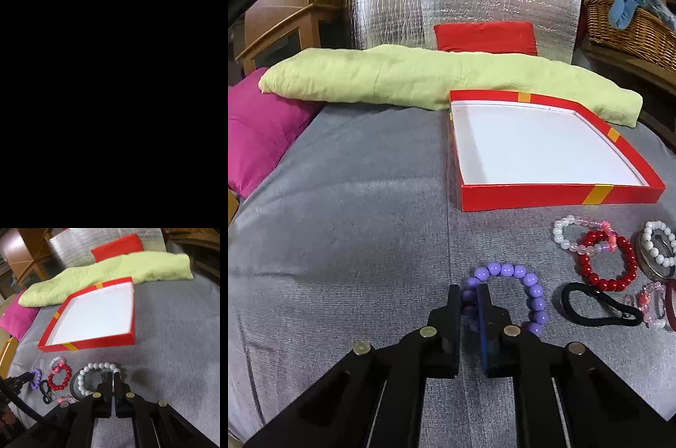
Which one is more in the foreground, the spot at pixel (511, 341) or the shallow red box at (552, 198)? The spot at pixel (511, 341).
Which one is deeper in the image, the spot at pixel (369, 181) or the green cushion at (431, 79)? The green cushion at (431, 79).
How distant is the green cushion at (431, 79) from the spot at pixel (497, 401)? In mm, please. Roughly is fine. Roughly 414 millimetres.
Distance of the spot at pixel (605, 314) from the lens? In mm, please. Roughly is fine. Roughly 113 millimetres.
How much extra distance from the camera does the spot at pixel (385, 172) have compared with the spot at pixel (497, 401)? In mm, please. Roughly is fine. Roughly 135 millimetres.
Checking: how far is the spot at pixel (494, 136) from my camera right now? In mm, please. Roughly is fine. Roughly 258 millimetres.
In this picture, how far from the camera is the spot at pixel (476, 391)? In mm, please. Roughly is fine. Roughly 93 millimetres.
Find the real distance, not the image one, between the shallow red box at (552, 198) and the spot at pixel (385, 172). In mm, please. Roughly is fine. Roughly 174 millimetres.
